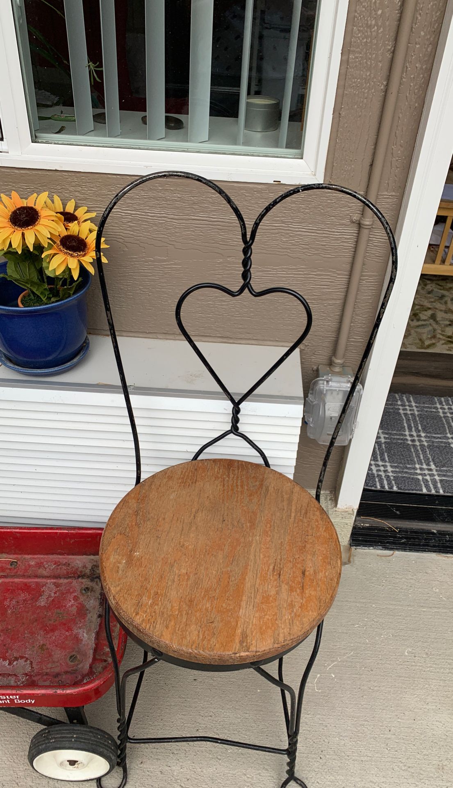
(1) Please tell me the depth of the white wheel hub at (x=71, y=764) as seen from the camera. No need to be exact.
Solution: 138cm.
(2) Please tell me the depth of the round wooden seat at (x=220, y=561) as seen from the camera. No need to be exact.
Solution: 122cm.
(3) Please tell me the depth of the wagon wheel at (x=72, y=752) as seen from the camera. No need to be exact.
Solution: 135cm.
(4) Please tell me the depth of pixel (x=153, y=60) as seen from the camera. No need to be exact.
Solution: 140cm.
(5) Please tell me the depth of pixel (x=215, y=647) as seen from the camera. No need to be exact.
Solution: 110cm.
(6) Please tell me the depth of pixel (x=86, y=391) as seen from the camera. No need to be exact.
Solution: 147cm.
